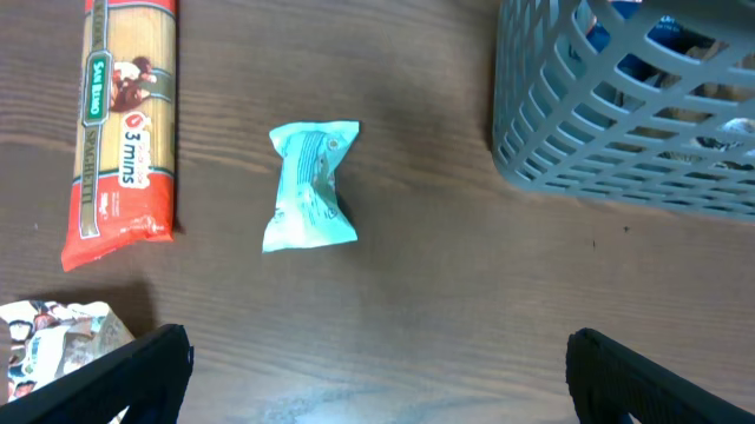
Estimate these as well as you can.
> If a tracker's offset is estimated x minus true x (rightward positive), and it put the estimate on the red spaghetti packet at (124,166) when the truth was the teal packet at (308,224), is the offset negative or positive?
Negative
> Which direction, right or left, would the red spaghetti packet at (124,166) need to go to end up on the other side of the teal packet at (308,224) as seen by the camera?
Right
